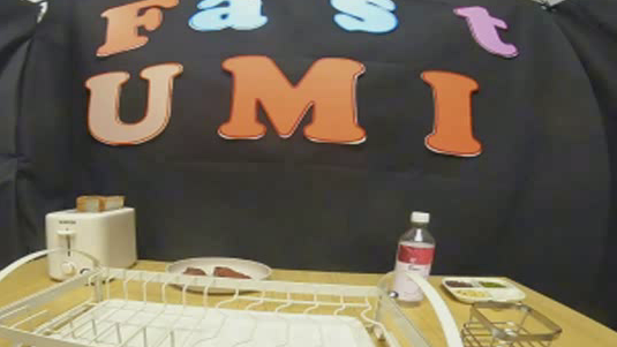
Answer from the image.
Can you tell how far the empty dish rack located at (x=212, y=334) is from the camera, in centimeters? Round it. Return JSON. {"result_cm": 40}
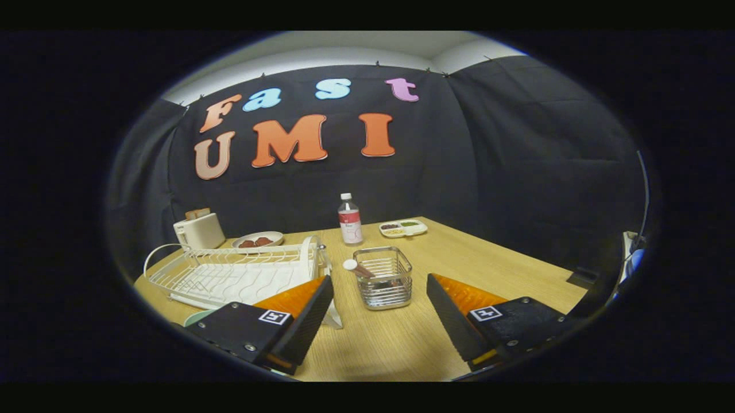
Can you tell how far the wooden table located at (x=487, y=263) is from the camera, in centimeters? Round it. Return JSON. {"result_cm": 34}
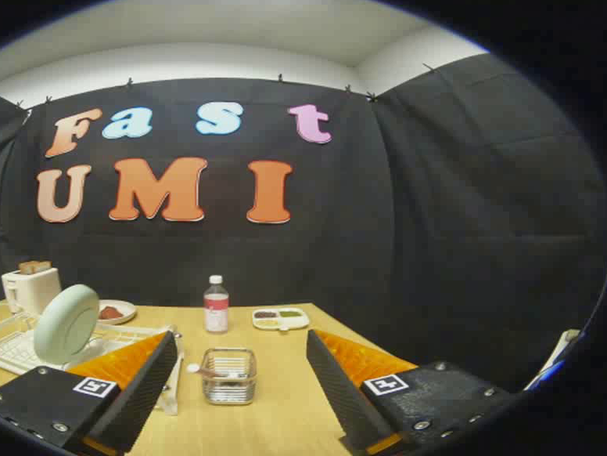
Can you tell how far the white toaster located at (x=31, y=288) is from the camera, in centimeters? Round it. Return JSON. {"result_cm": 37}
